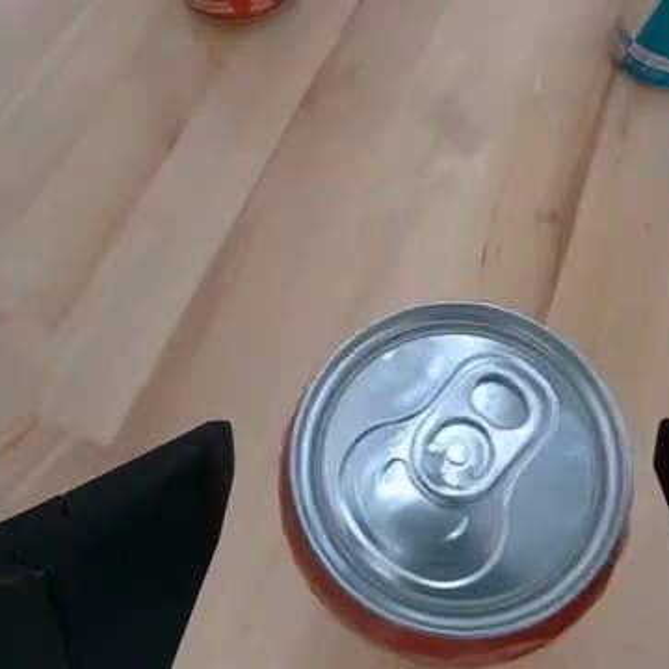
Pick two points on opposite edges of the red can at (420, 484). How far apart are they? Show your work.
Real size ≈ 5.6 cm
Endpoints: (281, 484), (630, 484)
Size in pixels = 630 − 281 = 349 px
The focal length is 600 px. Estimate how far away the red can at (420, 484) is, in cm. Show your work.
Distance from the camera = focal length × real size ÷ size in pixels = 600 × 5.6 ÷ 349 = 9.6 cm
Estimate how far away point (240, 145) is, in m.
0.28
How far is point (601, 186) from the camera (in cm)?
26.4
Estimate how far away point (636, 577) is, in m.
0.20
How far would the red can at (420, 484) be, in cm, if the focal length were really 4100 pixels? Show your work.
Distance from the camera = focal length × real size ÷ size in pixels = 4100 × 5.6 ÷ 349 = 65.8 cm
